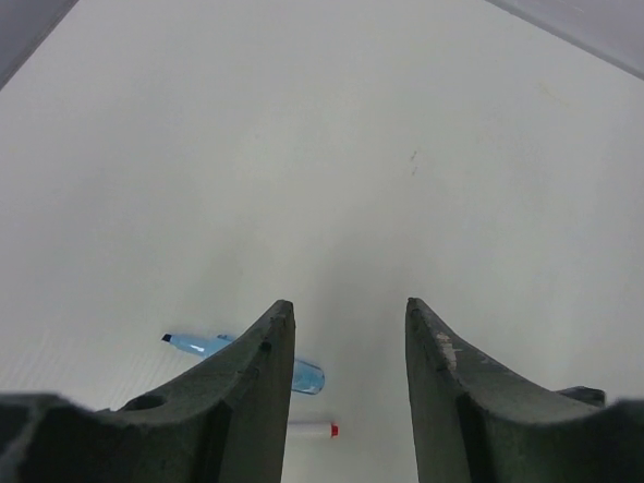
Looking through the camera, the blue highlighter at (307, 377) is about 343 millimeters away.
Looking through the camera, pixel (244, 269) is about 371 millimeters away.
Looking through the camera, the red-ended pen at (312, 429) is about 336 millimeters away.
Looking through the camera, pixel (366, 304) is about 378 millimeters away.
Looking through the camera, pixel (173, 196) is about 381 millimeters away.
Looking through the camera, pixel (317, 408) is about 344 millimeters away.
